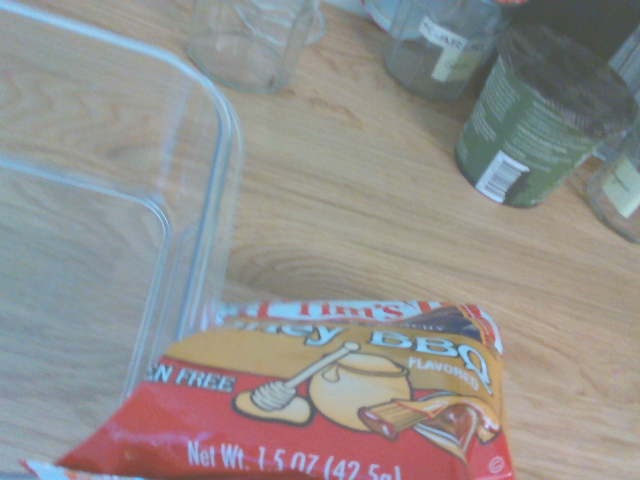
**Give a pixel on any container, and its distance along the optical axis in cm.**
column 215, row 131, 35.7 cm

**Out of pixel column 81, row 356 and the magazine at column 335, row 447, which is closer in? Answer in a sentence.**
This photo doesn't show any magazine.

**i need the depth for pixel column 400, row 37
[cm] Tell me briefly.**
43.3 cm.

